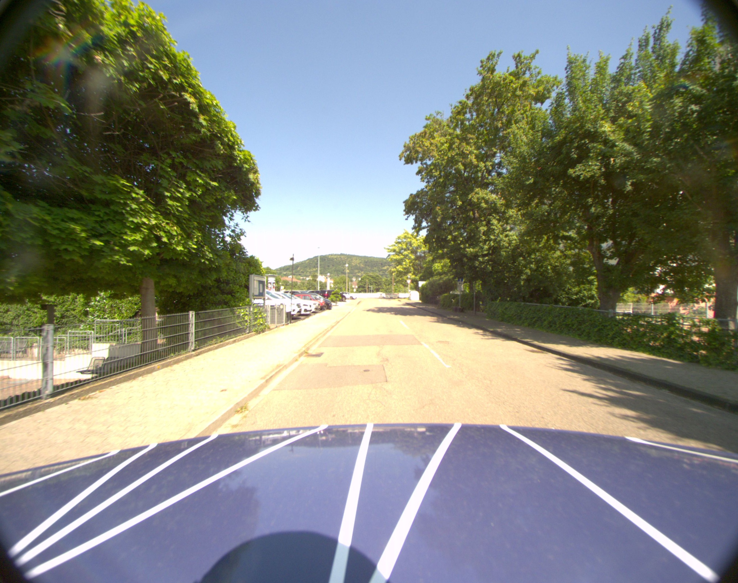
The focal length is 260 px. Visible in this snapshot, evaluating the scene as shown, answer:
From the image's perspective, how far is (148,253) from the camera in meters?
4.47

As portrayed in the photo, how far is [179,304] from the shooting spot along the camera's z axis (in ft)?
25.8

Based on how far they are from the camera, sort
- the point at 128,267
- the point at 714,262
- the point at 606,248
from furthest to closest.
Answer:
the point at 606,248 > the point at 714,262 > the point at 128,267

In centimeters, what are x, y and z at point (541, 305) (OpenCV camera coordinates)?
(969, 65, 1469)

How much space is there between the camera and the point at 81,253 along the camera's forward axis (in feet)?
11.7

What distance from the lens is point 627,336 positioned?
22.8ft

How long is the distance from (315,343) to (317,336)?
51.8 inches

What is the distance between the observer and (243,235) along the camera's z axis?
24.9 feet

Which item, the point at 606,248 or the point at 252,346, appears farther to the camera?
the point at 606,248

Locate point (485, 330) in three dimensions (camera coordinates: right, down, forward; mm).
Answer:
(6342, 1987, 14337)

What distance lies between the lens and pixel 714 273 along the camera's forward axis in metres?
5.79

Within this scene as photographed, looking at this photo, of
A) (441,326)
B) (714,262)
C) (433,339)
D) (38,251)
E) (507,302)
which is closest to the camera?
(38,251)

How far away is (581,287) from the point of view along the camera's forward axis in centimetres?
882

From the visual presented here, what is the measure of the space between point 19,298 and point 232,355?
14.7 ft

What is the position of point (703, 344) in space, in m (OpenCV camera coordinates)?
(6.88, 1.04, 5.34)

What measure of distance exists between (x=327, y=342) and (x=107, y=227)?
20.4 ft

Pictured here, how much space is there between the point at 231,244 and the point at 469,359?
7.75m

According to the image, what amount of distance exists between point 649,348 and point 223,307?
1183 centimetres

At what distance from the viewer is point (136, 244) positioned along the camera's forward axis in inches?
165

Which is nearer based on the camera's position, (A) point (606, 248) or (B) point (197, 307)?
(B) point (197, 307)

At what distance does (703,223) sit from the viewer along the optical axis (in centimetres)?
567

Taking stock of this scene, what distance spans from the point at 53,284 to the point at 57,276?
25.3 inches
